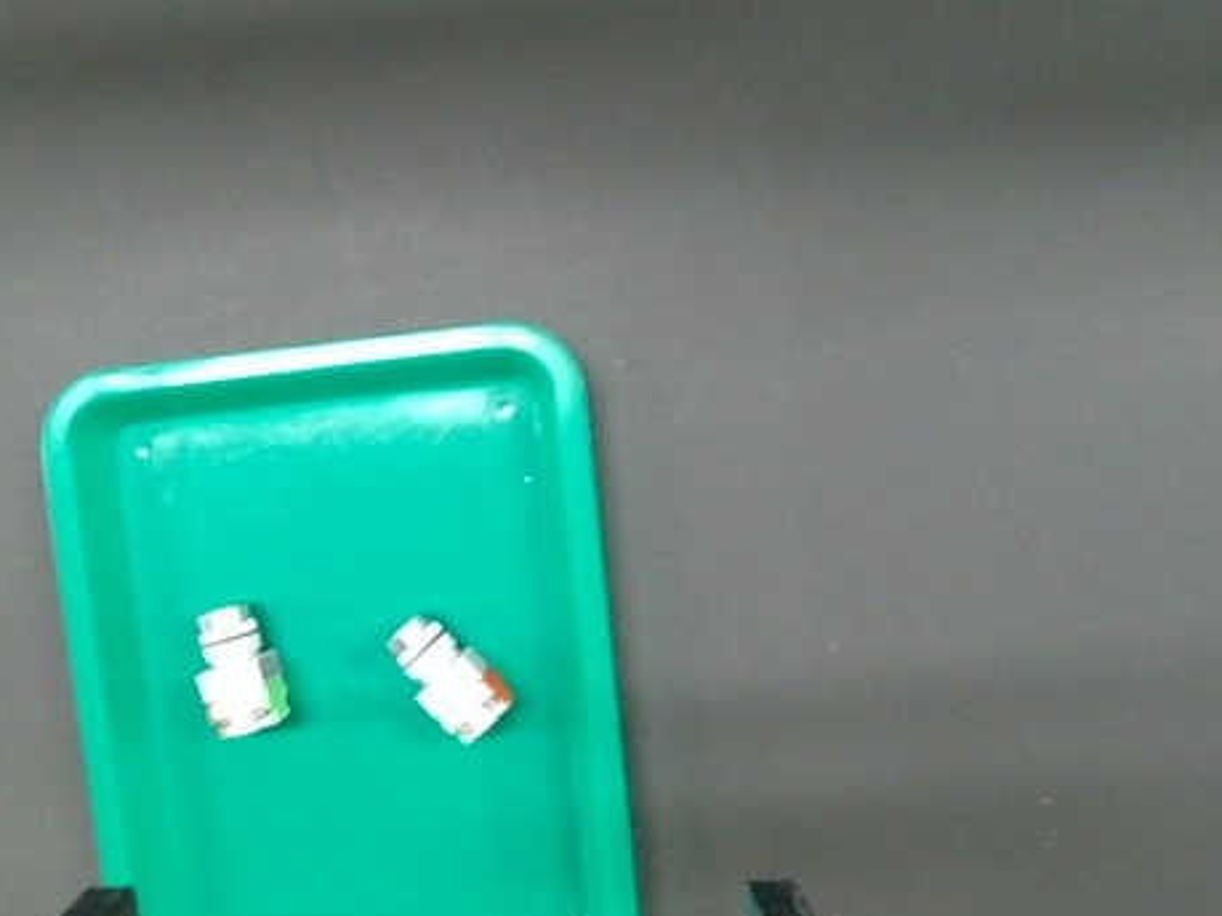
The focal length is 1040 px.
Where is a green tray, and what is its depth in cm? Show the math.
Position in the image: (334, 864)
Edges: (78, 714), (610, 654)
Span in the image = sqrt((610 - 78)**2 + (714 - 654)**2) = 535 px
Real span ~ 26.3 cm
Depth = focal length * real span / span in the image = 1040 * 26.3 / 535 = 51.1 cm
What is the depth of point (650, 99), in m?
0.50
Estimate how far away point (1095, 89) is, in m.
0.48
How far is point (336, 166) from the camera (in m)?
0.51
